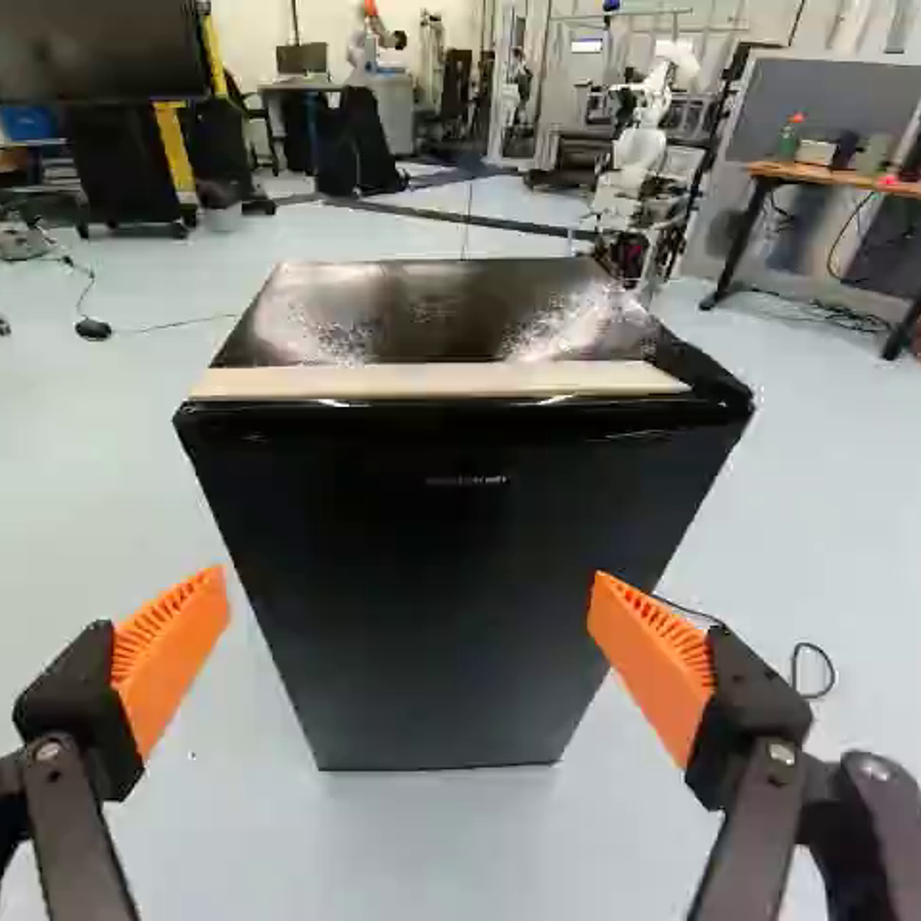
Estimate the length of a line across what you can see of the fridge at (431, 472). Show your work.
Physical size: about 79.9 cm
Opposite edges: (295, 713), (554, 256)
Size in the image = sqrt((554 - 295)^2 + (713 - 256)^2) = 525 px
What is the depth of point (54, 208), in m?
4.21
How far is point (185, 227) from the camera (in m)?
4.01
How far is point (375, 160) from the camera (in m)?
5.26
